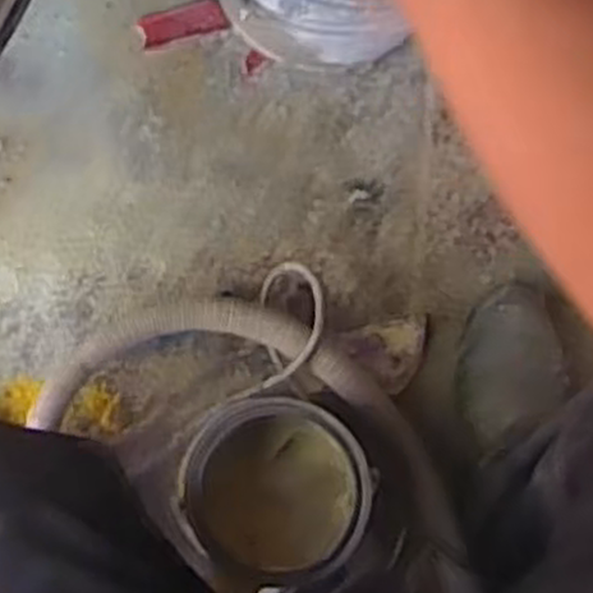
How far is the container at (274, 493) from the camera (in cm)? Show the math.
Edge pixels: (177, 489), (374, 489)
Physical span ≈ 17.3 cm
Span in the image = 374 − 177 = 197 px
Focal length ≈ 960 px
Distance = focal length × physical span / span in the image = 960 × 17.3 / 197 = 84.3 cm
